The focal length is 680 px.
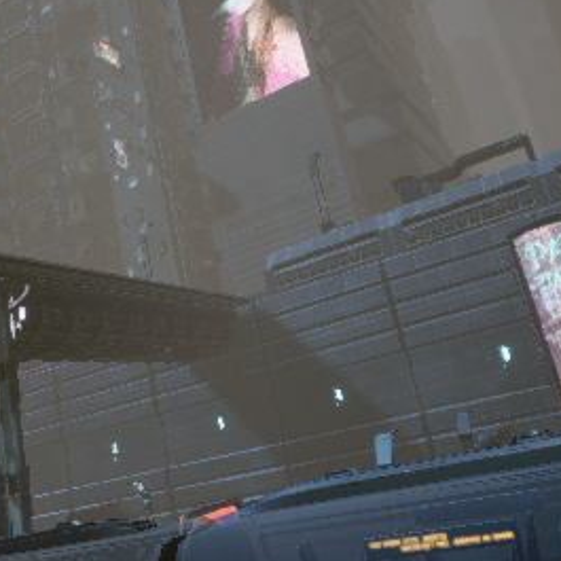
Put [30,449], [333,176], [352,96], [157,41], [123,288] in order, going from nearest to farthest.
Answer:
[123,288], [30,449], [333,176], [352,96], [157,41]

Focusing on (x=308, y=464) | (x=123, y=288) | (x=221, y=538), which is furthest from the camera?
(x=308, y=464)

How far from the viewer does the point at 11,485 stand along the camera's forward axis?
1792 centimetres

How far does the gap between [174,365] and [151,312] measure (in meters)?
7.04

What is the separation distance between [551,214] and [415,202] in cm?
538

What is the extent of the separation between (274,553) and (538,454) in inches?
851

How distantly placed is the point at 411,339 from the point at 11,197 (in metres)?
38.1

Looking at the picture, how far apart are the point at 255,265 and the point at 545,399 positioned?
2197 centimetres

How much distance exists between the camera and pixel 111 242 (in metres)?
53.8

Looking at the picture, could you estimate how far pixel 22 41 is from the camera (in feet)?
188

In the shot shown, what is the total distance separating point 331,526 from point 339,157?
21796mm

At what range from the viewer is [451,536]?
843cm

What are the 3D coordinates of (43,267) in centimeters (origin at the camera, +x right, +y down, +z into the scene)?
(-695, -42, 1941)

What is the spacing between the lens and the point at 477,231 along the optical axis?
25.8 meters

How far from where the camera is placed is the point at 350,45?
44694 millimetres

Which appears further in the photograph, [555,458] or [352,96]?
[352,96]

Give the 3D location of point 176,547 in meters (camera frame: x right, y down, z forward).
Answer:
(-1.67, 4.18, 10.89)

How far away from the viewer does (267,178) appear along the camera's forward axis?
141 ft

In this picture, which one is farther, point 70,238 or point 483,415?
point 70,238

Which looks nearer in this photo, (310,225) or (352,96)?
(310,225)

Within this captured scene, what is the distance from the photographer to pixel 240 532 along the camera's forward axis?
1177 cm

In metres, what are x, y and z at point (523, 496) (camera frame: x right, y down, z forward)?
(3.48, 3.08, 10.18)

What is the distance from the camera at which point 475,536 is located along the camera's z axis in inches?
327
